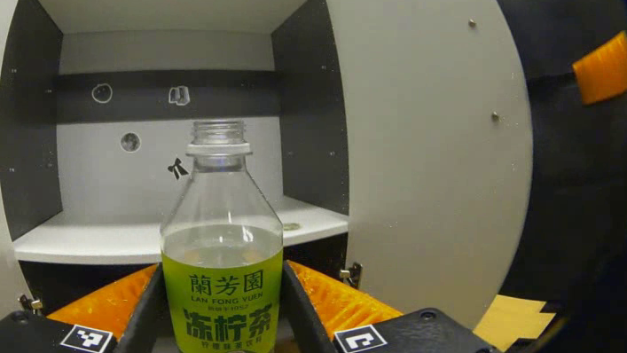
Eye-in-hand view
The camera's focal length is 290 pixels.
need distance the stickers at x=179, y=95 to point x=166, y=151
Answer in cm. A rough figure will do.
about 14 cm
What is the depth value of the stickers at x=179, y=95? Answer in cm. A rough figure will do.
about 51 cm
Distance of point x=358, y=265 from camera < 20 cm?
no
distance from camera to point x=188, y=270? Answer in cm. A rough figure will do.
about 11 cm
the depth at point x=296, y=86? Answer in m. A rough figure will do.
about 0.54 m
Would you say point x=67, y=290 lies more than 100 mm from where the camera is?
yes
